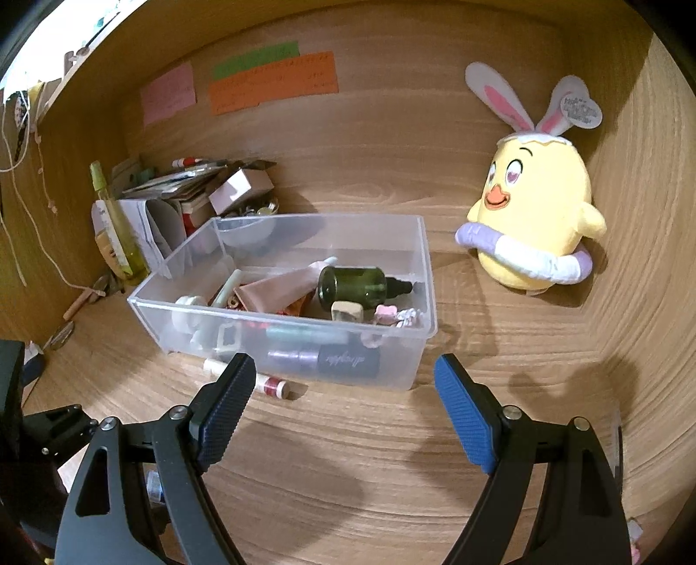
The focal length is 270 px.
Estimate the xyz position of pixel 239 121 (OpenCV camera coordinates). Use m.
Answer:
(-0.162, -0.259, 0.337)

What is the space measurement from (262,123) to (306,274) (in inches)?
10.23

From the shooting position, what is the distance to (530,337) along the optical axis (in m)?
0.21

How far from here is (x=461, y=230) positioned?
271 mm

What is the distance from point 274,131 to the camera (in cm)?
34.1

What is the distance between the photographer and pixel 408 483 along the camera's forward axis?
0.451ft

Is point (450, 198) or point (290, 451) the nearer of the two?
point (290, 451)

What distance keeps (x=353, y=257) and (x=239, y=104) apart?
0.30 meters

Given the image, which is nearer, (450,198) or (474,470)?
(474,470)

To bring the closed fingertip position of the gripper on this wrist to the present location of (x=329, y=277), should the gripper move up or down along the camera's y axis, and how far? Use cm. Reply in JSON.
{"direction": "up", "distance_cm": 4.6}

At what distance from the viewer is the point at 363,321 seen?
0.22 metres

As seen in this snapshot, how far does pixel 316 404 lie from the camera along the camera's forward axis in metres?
0.19

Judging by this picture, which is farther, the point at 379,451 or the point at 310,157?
the point at 310,157

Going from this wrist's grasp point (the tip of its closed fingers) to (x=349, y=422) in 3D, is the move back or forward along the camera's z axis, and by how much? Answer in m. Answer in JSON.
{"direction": "forward", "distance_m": 0.050}

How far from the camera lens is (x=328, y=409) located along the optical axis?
0.19 m

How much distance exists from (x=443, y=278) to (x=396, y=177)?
0.520ft

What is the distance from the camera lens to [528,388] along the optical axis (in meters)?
0.17

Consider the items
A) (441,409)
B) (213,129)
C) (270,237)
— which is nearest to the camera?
(441,409)

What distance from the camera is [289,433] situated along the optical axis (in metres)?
0.17

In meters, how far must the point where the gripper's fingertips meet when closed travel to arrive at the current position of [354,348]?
0.04

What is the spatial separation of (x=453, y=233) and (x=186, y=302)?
0.37m

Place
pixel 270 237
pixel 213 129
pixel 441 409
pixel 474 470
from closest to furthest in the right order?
1. pixel 474 470
2. pixel 441 409
3. pixel 270 237
4. pixel 213 129

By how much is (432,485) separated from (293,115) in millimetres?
438

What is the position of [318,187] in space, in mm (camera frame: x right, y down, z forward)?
(-38, -152, 386)

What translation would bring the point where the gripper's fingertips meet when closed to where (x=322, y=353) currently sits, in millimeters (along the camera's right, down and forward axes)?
(-15, 8, 50)

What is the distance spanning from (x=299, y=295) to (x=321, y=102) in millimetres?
268

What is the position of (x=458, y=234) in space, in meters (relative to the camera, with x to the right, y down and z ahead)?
(0.131, -0.061, 0.281)
